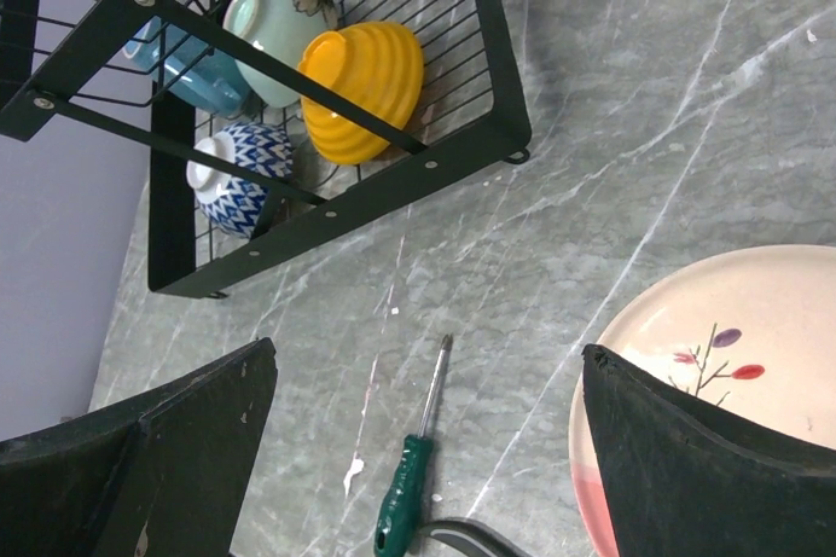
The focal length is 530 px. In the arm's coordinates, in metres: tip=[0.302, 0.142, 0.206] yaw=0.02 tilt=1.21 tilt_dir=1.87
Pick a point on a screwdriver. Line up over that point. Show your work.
Screwdriver: at (402, 502)
Where the gripper would land: (636, 387)
Offset right in the picture ≈ -0.157 m
Offset up in the picture ≈ -0.073 m
Picture right, in the arm's axes = (cos(yaw), sin(yaw)) = (cos(0.02), sin(0.02)) = (1.000, 0.020)
Picture up, in the arm's axes = (-sin(yaw), cos(yaw)) = (-0.020, 1.000)
Move = offset right × picture right + offset up × picture up = -0.157 × (1.000, 0.020) + (-0.073) × (-0.020, 1.000) = (-0.156, -0.076) m
New position = tip + move = (0.302, 0.142) + (-0.156, -0.076) = (0.146, 0.066) m
Distance to move = √((-0.156)² + (-0.076)²) = 0.174 m
Lined up before moving (within 0.02 m)? 0.174 ≥ 0.02, so no
